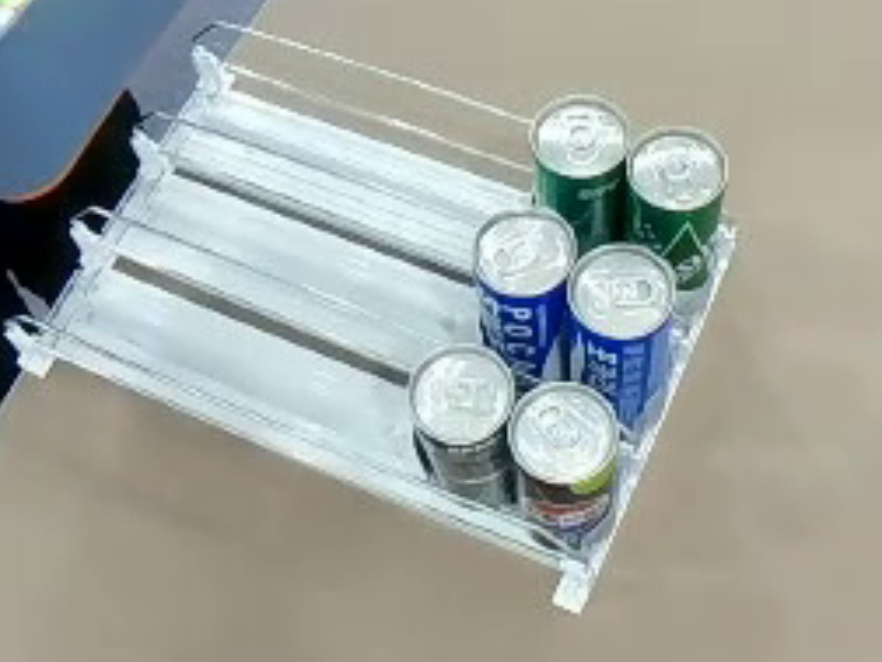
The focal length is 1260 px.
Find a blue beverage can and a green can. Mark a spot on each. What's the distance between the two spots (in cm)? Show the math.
Blue beverage can: pixel (617, 292), depth ~ 59.9 cm
Green can: pixel (680, 173), depth ~ 63.1 cm
Offset across the image ~ 6.9 cm
Depth offset = 63.1 - 59.9 = 3.2 cm
Straight-line distance = sqrt(offset across the image**2 + depth offset**2) = sqrt(6.9**2 + 3.2**2) = 7.6 cm
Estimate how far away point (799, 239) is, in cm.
77.7
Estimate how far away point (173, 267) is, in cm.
76.7
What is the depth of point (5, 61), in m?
0.480
